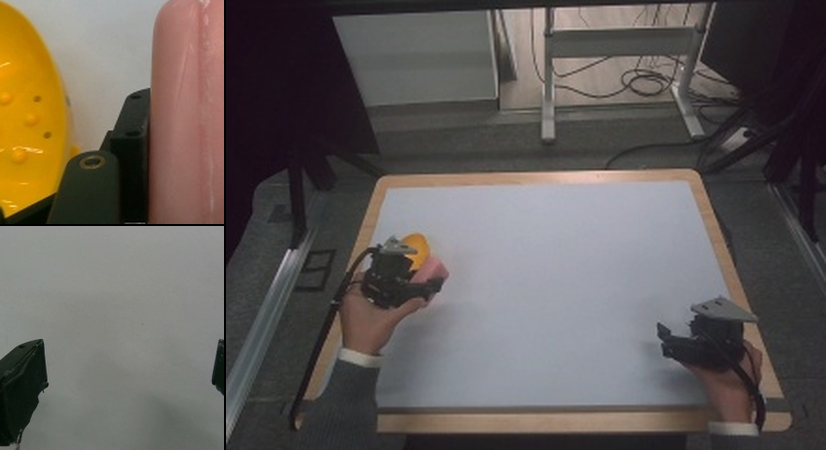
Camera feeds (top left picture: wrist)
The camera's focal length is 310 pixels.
What distance is the pink sausage near (209, 128) from the camera at? Use cm. -> 7.2 centimetres.
which is nearer, the point at (77, 139) or the point at (64, 44) -> The point at (77, 139).
Distance, the pink sausage near (209, 128) to the point at (6, 199)? Use cm. -> 13.3 centimetres.
Depth of the point at (107, 0) from the viewer? Use cm. -> 24.5 centimetres.
Which is farther out, the point at (6, 199) or the point at (54, 35)? -> The point at (54, 35).
is the point at (119, 139) closer than 20 centimetres to the camera
(Y/N) -> Y.
does the camera sit more than 5.5 centimetres from the point at (155, 144)
(Y/N) -> Y.
What is the direct line distance between the point at (64, 44) and the point at (155, 144)? Use cm. -> 16.8 centimetres.
